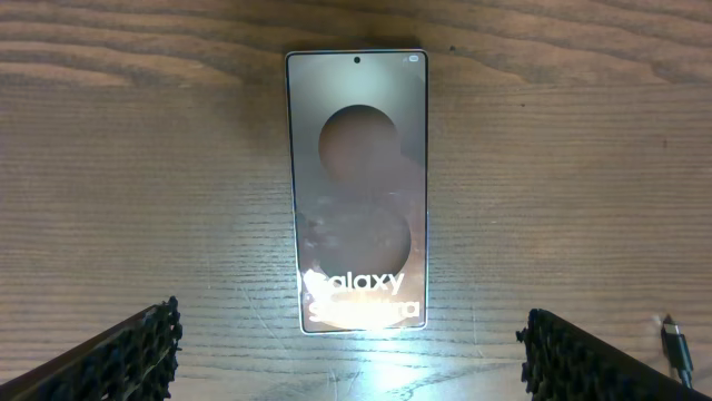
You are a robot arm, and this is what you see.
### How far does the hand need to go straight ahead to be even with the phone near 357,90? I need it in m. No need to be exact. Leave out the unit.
0.13

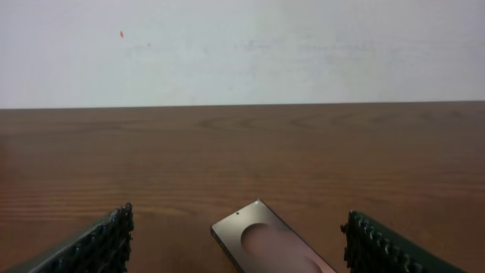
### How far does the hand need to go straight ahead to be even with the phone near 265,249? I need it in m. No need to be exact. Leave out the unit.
0.12

